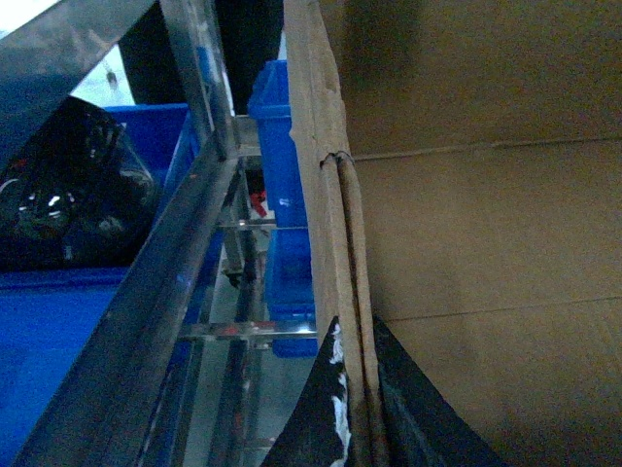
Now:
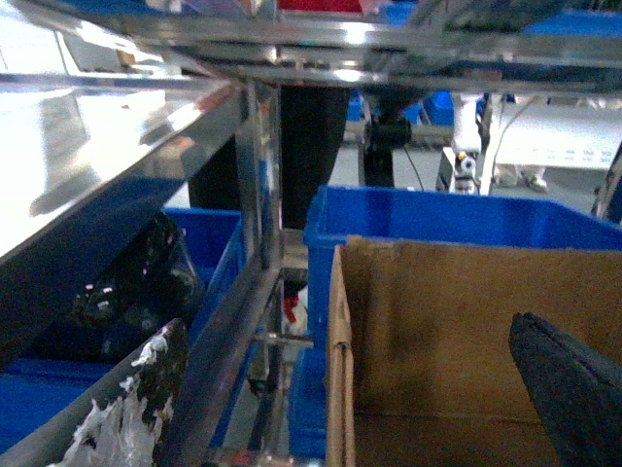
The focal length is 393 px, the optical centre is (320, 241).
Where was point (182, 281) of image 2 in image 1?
[135, 182]
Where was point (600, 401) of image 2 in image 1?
on the gripper
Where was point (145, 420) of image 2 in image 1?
on the gripper
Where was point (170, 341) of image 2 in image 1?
on the gripper
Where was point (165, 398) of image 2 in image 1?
on the gripper
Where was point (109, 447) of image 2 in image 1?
on the gripper
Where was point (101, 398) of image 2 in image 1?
on the gripper
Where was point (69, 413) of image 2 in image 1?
on the gripper
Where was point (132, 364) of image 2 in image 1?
on the gripper
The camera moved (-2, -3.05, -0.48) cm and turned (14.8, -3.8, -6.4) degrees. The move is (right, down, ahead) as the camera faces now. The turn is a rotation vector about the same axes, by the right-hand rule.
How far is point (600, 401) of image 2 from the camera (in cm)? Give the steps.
Same point in image 1: it moves with the camera, so can't triangulate
Depth ≈ 7.2 cm
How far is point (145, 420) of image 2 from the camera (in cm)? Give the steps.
Same point in image 1: it moves with the camera, so can't triangulate
Depth ≈ 7.8 cm
